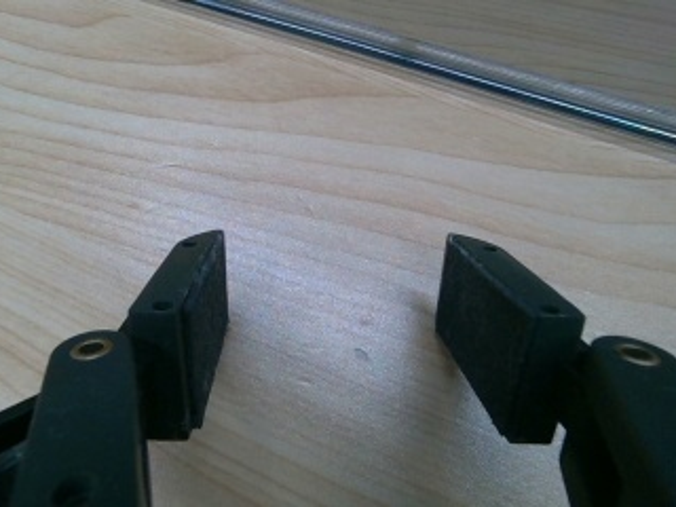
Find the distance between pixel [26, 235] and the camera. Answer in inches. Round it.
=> About 4 inches.
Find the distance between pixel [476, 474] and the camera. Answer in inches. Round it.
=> About 4 inches.
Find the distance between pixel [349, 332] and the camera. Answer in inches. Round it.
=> About 4 inches.
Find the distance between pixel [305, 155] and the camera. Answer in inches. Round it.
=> About 5 inches.
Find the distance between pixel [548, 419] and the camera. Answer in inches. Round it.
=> About 3 inches.
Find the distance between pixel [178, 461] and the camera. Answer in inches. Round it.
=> About 4 inches.
